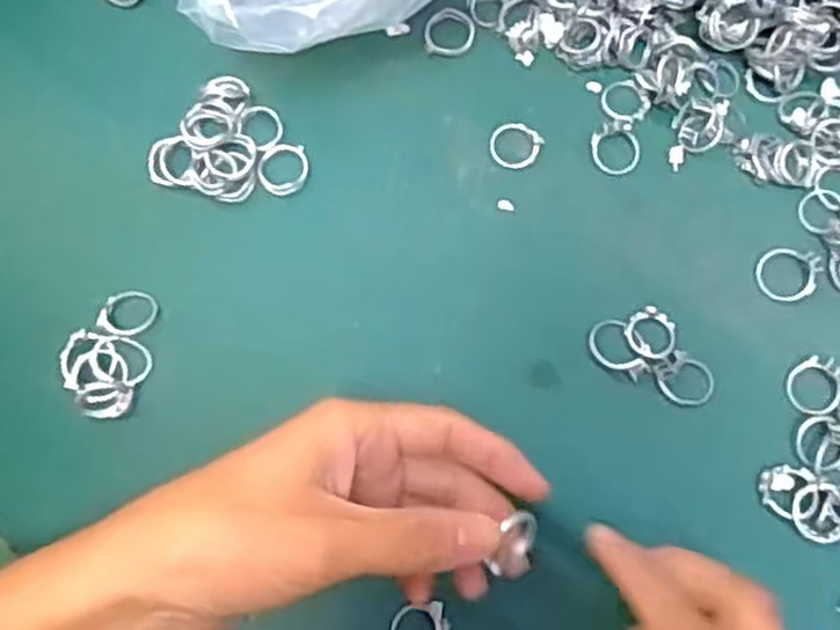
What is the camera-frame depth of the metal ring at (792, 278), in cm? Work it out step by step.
Edge pixels: (753, 274), (822, 274)
Real size parallel to the image plane ≈ 2.8 cm
Size in the image = 822 - 753 = 69 px
Focal length ≈ 880 px
Distance = focal length · real size / size in the image = 880 · 2.8 / 69 = 35.7 cm
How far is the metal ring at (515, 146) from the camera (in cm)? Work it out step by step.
Edge pixels: (487, 144), (544, 144)
Real size parallel to the image plane ≈ 2.4 cm
Size in the image = 544 - 487 = 57 px
Distance = focal length · real size / size in the image = 880 · 2.4 / 57 = 37.1 cm
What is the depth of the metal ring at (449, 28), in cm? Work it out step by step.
Edge pixels: (423, 32), (476, 32)
Real size parallel to the image plane ≈ 2.4 cm
Size in the image = 476 - 423 = 53 px
Distance = focal length · real size / size in the image = 880 · 2.4 / 53 = 39.8 cm
